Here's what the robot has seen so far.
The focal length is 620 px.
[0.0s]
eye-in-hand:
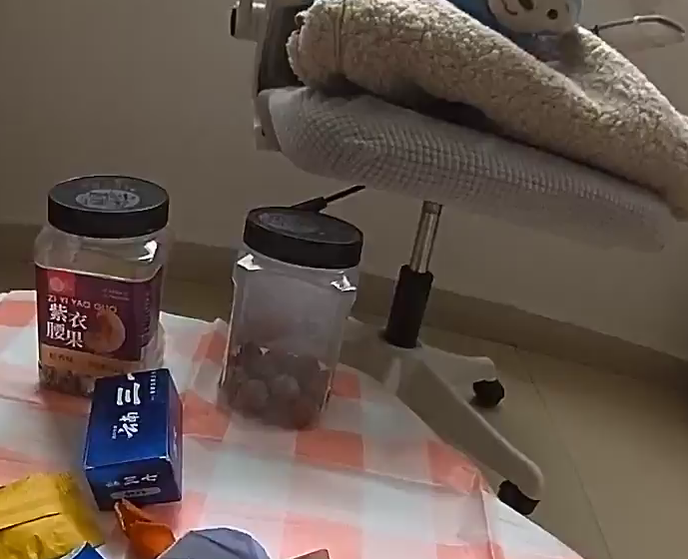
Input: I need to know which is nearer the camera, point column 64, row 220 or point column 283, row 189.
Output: point column 64, row 220
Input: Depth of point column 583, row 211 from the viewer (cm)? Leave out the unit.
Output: 59.8
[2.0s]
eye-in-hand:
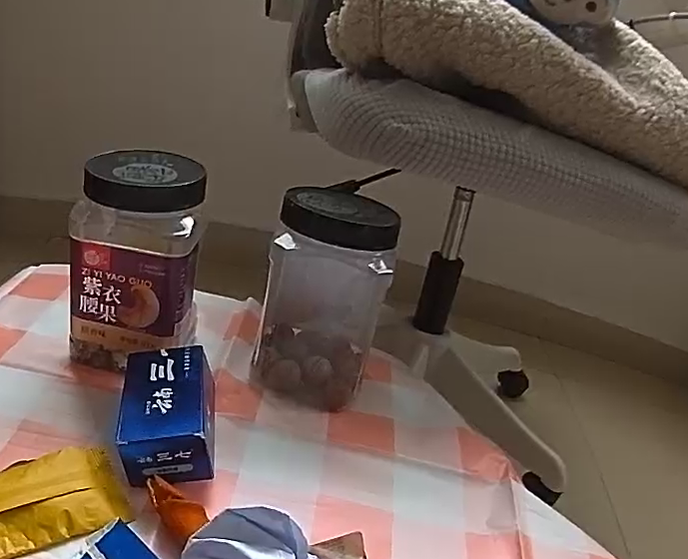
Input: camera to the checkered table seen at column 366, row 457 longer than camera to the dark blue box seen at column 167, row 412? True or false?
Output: true
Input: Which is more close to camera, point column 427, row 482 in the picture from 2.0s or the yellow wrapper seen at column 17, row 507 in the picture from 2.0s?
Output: yellow wrapper seen at column 17, row 507 in the picture from 2.0s
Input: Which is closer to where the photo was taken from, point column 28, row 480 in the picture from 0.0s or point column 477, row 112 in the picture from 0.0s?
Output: point column 28, row 480 in the picture from 0.0s
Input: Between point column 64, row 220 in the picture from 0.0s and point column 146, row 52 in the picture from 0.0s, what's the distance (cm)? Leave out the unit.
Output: 93.4
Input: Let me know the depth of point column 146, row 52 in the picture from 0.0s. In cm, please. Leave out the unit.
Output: 121.0
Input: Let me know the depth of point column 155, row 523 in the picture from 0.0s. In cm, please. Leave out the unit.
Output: 33.1
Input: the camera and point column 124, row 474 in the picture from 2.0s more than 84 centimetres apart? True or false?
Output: false
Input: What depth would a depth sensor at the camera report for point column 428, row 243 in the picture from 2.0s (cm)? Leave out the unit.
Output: 140.8
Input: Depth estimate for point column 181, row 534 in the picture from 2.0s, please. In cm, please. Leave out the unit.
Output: 32.6
